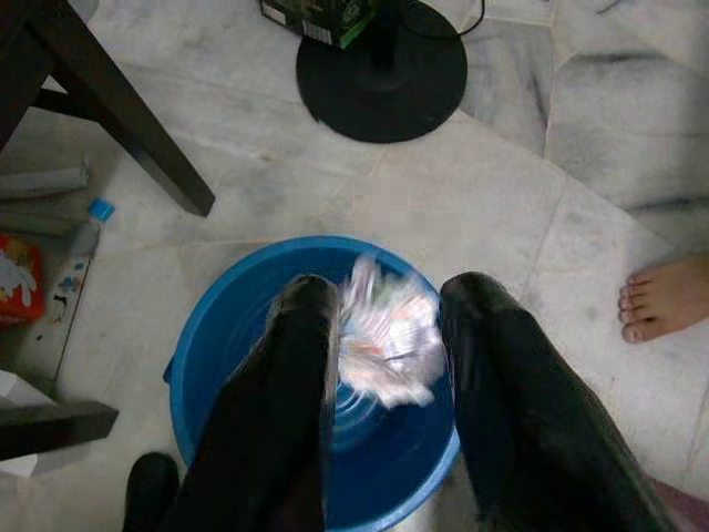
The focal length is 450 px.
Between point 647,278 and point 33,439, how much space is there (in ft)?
2.684

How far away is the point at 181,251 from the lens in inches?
26.77

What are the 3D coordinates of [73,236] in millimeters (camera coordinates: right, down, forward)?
(-420, -40, 674)

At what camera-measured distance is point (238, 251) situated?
68.2 centimetres

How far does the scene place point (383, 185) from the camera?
0.708 metres

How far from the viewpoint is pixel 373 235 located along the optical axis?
689 mm

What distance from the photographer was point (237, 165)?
71.3 centimetres

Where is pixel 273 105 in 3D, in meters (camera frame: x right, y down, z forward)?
(-0.131, -0.260, 0.737)

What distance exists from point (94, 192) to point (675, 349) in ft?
2.978

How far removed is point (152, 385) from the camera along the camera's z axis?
0.637 meters

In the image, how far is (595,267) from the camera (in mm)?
679

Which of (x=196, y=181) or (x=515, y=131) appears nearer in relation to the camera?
(x=196, y=181)

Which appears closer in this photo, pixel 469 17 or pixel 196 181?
pixel 196 181

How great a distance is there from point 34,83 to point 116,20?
0.547m

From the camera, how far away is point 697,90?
757mm

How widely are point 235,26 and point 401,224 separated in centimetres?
45.5

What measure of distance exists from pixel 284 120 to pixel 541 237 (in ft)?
1.477

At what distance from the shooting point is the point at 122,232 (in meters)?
0.685

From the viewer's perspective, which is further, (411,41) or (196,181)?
(411,41)

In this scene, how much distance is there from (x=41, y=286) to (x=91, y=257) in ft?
0.254

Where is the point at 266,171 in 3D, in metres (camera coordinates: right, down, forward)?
(-0.137, -0.146, 0.712)
